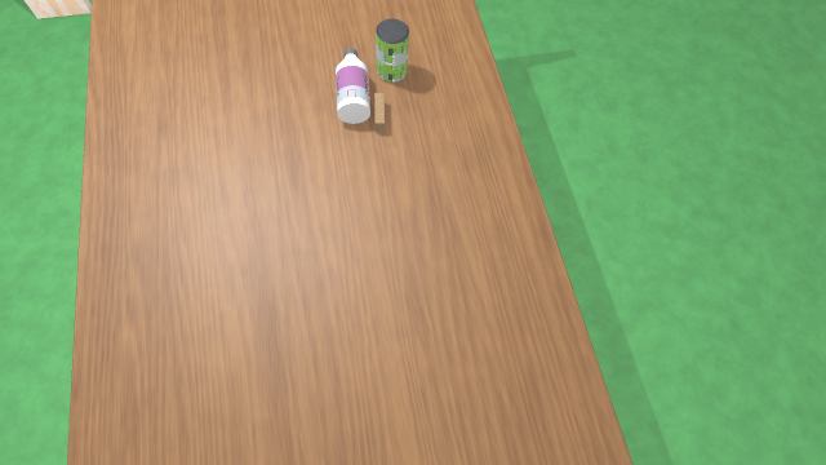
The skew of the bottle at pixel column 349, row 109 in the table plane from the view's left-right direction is 85 degrees.
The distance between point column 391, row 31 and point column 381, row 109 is 0.151 metres.
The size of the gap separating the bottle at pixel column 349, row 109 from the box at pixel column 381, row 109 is 0.009 metres.
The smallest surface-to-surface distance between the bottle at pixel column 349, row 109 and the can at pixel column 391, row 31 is 0.025 metres.
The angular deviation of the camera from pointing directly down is 25 degrees.
